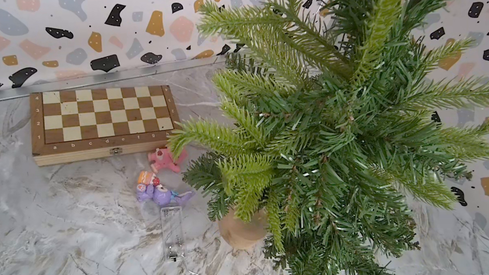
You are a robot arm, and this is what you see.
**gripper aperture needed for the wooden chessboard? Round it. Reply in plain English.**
My estimate is 0.12 m.

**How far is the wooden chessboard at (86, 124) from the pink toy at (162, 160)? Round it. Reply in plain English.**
Best guess: 0.14 m.

